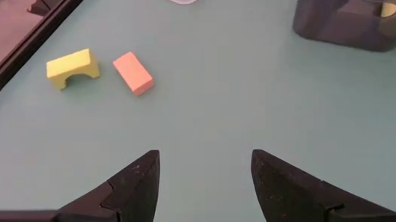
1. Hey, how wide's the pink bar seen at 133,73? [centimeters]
3.2 centimeters
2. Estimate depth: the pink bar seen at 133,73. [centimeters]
31.1 centimeters
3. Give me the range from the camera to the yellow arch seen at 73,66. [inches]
12.3 inches
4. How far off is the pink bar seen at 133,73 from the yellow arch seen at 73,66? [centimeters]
7.9 centimeters
